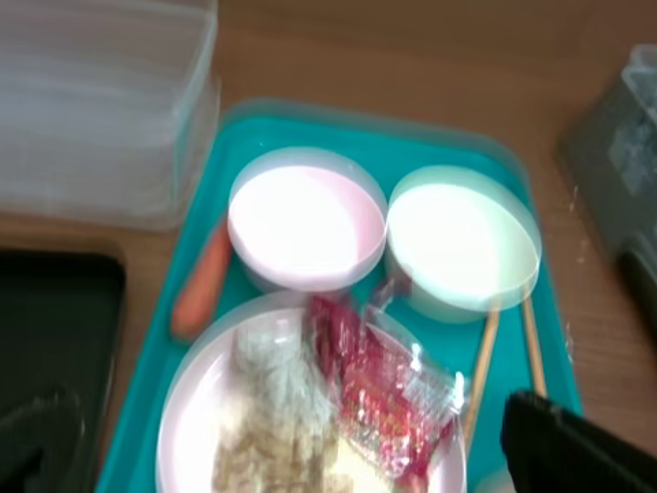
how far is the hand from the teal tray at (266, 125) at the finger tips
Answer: 386 mm
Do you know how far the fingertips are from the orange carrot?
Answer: 218 mm
